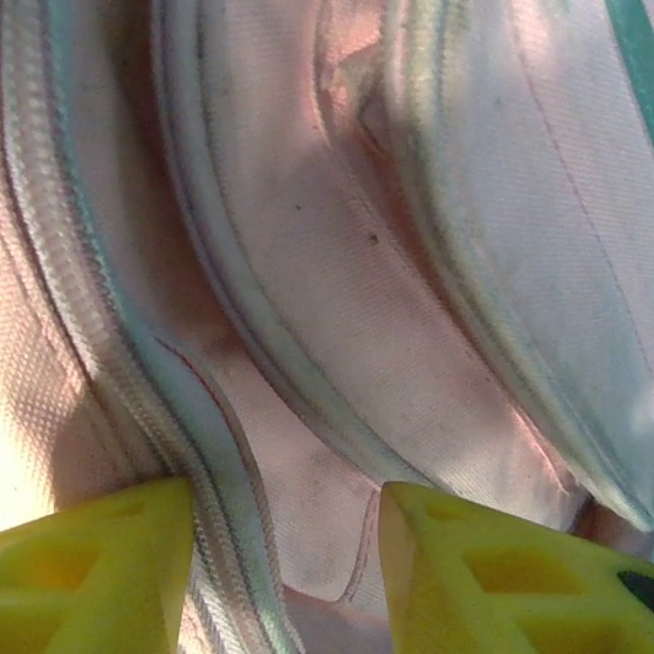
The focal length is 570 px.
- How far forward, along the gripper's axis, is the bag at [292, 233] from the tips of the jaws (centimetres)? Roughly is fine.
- About 3 cm.
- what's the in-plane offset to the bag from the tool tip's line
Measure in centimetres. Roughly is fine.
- 0 cm right, then 4 cm up.
